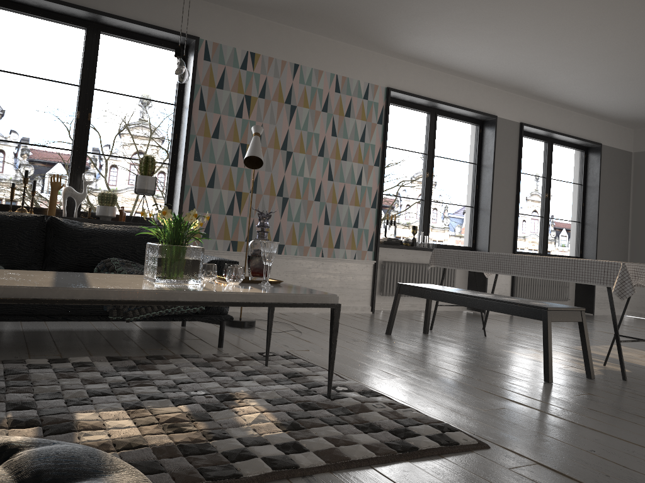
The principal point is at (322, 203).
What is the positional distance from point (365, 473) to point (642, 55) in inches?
226

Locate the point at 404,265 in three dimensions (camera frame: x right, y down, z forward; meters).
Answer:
(1.01, 0.77, 6.84)

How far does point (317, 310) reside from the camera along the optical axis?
597 cm

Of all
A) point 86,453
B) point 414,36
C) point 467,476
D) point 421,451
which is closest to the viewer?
point 86,453

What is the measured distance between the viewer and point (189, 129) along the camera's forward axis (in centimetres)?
528

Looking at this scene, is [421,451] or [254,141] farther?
[254,141]

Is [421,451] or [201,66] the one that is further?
[201,66]

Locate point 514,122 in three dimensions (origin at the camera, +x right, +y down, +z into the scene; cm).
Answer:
(262, -111, 763)

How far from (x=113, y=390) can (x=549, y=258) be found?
320 centimetres

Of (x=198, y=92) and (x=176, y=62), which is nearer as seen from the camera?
(x=176, y=62)

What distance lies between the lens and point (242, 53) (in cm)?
561

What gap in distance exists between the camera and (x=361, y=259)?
6293 mm

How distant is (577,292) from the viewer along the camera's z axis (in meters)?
8.63

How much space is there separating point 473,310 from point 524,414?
15.7ft

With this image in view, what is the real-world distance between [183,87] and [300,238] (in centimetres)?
193

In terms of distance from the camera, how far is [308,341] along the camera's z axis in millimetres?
4207

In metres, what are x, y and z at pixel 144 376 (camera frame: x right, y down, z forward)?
(-0.88, 0.86, 2.75)

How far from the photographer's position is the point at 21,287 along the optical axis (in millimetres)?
1984

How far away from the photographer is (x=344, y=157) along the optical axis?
6204 mm

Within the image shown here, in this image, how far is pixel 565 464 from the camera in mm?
2067

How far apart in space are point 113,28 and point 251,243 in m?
3.22

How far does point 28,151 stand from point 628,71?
32.8m

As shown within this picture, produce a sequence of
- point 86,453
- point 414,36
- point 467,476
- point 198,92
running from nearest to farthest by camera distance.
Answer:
point 86,453, point 467,476, point 198,92, point 414,36
